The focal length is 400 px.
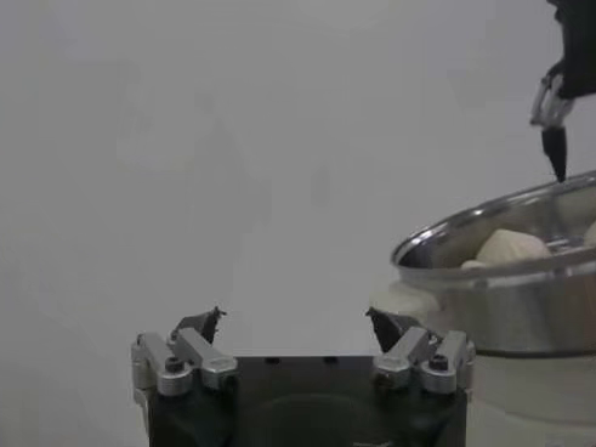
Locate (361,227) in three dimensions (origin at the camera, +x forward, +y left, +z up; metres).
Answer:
(0.676, -0.104, -0.007)

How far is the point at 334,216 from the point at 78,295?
422 millimetres

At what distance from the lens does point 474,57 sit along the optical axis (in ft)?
2.310

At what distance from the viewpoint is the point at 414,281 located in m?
0.350

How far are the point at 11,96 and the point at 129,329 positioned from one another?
39.0 cm

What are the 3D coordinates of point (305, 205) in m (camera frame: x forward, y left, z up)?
(0.655, -0.011, 0.029)

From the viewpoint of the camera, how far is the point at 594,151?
2.478 ft

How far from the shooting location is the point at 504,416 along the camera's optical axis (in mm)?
321

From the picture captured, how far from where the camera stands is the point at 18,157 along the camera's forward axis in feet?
1.855

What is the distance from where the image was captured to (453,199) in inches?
27.81

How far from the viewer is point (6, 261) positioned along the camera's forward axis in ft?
1.869

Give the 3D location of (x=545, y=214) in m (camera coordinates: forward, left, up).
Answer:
(0.486, -0.291, 0.011)

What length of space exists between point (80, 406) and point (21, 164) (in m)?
0.383

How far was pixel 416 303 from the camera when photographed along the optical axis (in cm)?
34.1

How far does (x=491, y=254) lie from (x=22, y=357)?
668 mm

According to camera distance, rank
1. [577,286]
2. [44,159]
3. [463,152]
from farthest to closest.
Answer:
[463,152] → [44,159] → [577,286]

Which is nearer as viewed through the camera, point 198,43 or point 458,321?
point 458,321

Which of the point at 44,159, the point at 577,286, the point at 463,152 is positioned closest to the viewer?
the point at 577,286

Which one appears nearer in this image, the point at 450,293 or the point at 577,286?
the point at 577,286

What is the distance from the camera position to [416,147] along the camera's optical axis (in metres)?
0.689

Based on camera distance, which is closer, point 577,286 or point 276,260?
point 577,286

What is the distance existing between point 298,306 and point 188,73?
16.10 inches

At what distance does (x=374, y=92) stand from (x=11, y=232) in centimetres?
60.9
